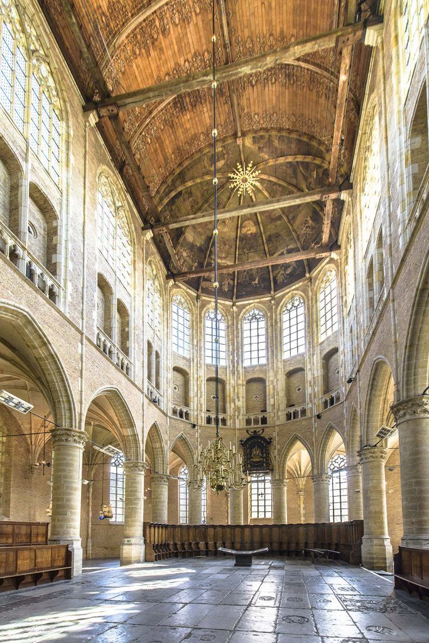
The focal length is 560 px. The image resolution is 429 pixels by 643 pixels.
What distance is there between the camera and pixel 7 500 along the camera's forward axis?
87.2ft

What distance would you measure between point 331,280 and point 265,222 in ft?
21.2

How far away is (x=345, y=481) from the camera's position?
113 ft

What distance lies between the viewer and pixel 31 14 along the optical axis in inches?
683

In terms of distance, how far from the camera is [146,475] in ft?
124

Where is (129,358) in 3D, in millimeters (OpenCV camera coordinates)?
(-3805, 1677, 24984)

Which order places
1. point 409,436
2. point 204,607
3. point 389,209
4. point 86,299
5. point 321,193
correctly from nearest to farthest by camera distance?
1. point 204,607
2. point 409,436
3. point 389,209
4. point 86,299
5. point 321,193

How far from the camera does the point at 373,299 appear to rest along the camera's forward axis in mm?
21859

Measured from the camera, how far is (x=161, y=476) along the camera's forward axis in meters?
29.6

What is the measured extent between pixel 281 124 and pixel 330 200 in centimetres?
551

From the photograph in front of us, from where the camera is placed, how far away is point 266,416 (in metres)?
35.6

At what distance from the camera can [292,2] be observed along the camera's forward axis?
22500 mm

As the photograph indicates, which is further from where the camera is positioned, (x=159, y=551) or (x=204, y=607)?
(x=159, y=551)

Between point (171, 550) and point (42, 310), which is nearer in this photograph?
point (42, 310)

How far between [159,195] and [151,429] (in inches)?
487

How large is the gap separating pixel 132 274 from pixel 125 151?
224 inches

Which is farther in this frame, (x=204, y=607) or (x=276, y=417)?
(x=276, y=417)

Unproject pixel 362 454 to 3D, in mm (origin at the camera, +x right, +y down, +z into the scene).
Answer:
(5762, 5211, 21734)

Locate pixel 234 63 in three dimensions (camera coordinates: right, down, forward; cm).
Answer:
(74, -949, 2044)

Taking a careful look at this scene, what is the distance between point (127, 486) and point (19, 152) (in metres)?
15.3

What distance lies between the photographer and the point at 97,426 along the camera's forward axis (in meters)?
31.5

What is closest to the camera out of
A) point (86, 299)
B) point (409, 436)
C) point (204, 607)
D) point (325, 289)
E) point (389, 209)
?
point (204, 607)

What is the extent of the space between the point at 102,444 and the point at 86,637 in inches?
1004
